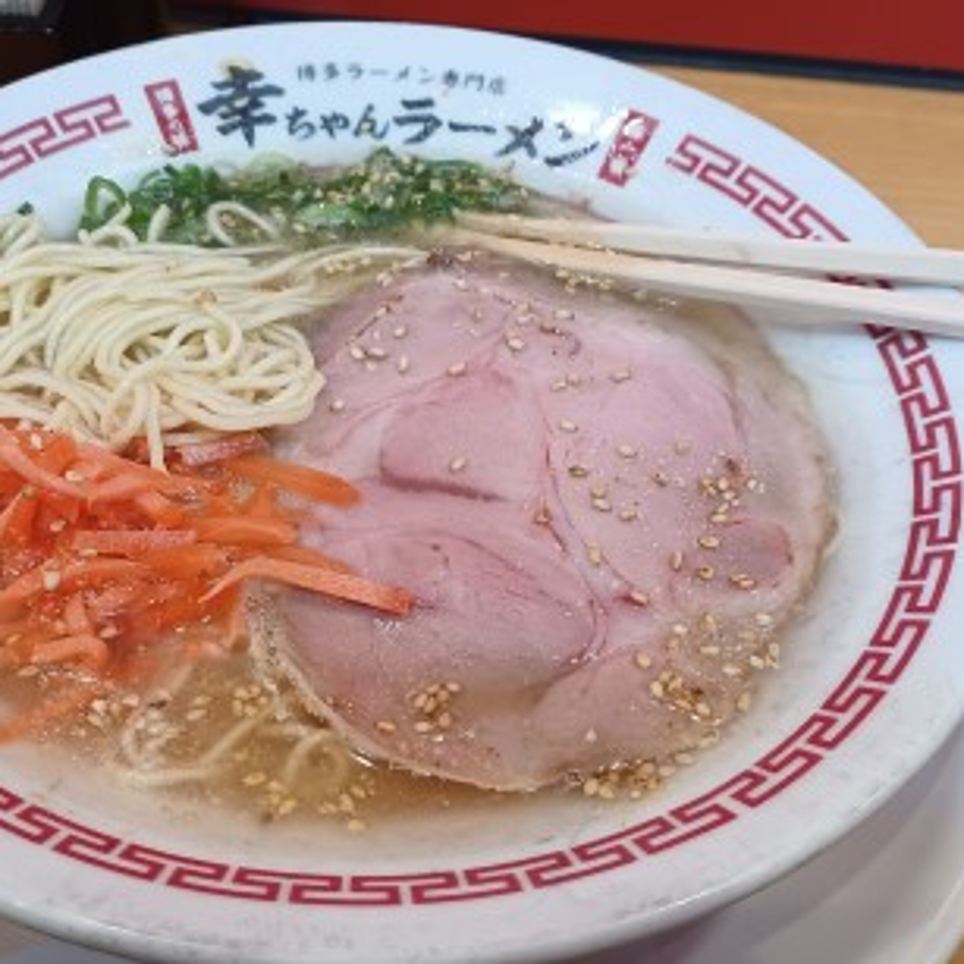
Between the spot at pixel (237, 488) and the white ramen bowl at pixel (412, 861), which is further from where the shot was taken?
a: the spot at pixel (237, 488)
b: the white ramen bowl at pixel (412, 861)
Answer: a
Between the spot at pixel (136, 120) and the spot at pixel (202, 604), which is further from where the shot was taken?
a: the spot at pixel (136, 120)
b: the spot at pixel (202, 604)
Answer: a
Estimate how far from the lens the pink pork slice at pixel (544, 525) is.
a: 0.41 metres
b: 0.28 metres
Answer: a
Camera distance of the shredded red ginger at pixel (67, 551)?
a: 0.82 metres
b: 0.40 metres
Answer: b
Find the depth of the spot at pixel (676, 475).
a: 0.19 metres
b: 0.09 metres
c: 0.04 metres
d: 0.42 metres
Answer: d
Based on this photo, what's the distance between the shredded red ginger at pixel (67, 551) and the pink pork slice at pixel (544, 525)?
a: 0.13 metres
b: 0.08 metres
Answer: b
